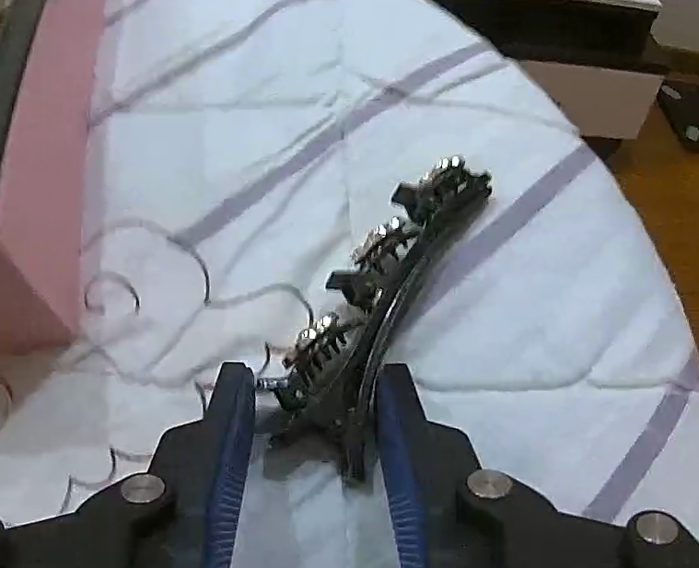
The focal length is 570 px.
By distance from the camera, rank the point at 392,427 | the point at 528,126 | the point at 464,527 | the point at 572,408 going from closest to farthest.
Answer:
the point at 464,527, the point at 392,427, the point at 572,408, the point at 528,126

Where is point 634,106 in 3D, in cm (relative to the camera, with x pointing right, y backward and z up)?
(56.8, -98.1, 33.7)

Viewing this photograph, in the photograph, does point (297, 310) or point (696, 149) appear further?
point (696, 149)

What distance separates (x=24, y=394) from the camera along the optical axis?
0.415ft

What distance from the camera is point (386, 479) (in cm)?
10.8

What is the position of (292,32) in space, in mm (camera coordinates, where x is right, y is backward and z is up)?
(-21, -200, 95)

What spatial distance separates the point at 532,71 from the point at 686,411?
92.3cm

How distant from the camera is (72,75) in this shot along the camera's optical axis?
159 millimetres

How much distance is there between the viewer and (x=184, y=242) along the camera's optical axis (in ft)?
0.491

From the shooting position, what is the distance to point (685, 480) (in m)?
0.116

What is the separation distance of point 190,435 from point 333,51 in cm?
15.1

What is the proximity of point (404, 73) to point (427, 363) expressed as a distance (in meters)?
0.107

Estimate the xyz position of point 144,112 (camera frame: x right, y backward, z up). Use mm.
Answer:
(-69, -177, 57)

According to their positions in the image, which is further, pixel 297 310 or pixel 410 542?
pixel 297 310

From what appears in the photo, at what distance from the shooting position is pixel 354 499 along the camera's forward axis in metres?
0.116

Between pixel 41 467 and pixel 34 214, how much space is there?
6.1 cm

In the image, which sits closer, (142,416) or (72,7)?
(142,416)

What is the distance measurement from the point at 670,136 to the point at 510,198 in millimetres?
1288

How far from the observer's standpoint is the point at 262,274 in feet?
0.475

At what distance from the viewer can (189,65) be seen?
7.51 inches

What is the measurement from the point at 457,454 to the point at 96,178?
0.134 meters

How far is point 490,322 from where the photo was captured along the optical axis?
13.9 centimetres

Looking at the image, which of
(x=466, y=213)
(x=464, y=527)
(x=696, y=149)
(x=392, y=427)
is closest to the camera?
(x=464, y=527)
